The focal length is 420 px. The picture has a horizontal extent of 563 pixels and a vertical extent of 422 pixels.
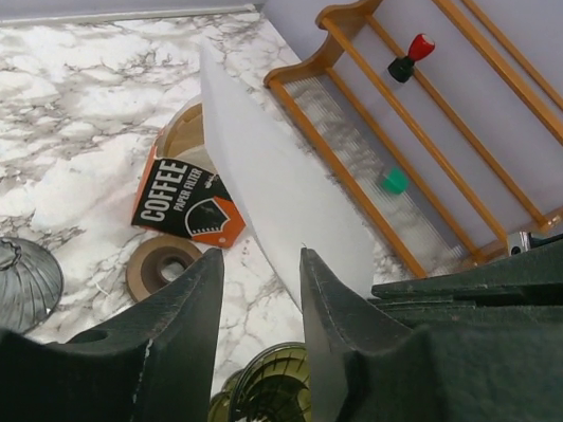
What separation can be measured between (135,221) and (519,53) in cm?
60.8

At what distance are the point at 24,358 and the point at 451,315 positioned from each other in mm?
147

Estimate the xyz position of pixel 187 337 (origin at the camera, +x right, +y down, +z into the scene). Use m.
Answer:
(-0.020, 0.026, 0.087)

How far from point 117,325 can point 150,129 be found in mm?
561

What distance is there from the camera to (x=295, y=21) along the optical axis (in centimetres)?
89.7

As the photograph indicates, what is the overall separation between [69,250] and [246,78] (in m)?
0.447

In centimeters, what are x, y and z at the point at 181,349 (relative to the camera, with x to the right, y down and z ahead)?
(-2.0, 2.7, 8.2)

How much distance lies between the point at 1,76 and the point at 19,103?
4.7cm

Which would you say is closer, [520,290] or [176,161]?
[520,290]

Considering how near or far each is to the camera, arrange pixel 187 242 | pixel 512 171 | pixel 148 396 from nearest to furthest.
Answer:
pixel 148 396, pixel 187 242, pixel 512 171

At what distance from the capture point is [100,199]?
511 mm

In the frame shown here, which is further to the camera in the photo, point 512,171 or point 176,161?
point 512,171

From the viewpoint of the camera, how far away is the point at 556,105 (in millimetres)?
610

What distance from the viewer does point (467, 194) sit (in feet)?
2.058

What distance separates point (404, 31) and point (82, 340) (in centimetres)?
78.5

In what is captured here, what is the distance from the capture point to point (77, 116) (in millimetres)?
553

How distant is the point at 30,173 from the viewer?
0.485 meters

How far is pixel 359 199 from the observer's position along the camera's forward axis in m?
0.715

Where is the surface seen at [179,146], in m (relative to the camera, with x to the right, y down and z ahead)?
(-0.110, -0.070, 0.447)

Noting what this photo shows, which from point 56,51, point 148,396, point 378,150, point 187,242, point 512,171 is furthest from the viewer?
point 378,150

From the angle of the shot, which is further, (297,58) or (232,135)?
(297,58)

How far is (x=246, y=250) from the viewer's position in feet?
1.886

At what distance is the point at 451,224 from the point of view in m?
0.802
